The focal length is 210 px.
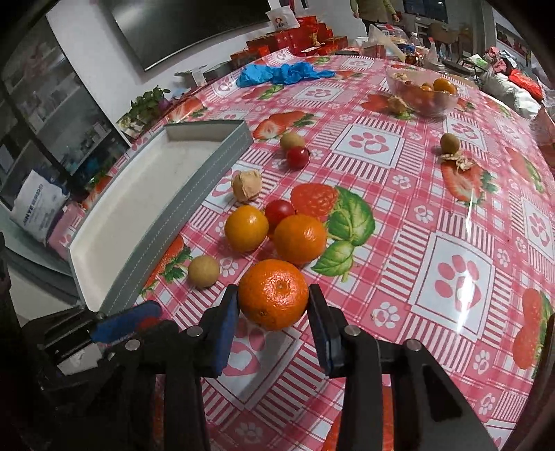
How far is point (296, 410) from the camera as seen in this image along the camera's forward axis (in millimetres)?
105

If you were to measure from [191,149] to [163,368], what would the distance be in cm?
31.2

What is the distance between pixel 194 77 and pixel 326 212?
1960mm

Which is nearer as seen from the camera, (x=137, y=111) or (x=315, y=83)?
(x=315, y=83)

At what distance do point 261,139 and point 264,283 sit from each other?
0.223 meters

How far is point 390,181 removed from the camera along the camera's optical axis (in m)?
0.175

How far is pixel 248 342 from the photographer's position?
0.139 m

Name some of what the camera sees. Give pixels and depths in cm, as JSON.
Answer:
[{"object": "mandarin", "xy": [273, 294], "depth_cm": 10.1}, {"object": "red tomato", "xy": [279, 210], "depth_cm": 16.9}, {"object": "husked fruit", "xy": [246, 185], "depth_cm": 19.0}, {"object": "pale round fruit", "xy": [203, 271], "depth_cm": 15.7}]

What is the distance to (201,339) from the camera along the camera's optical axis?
0.244 feet

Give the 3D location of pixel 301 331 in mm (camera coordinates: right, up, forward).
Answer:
(20, -64, 134)

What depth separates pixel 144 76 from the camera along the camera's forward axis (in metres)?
1.145

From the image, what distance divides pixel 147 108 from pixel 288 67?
1.455 metres

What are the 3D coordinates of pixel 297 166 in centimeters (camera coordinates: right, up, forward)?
(2.7, 7.2, 21.0)

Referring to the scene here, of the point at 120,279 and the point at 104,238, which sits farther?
the point at 104,238

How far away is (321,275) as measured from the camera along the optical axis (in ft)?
0.495

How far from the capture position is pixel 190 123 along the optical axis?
290 mm

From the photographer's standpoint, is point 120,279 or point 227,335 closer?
point 227,335

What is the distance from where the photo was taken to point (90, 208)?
29.2 cm
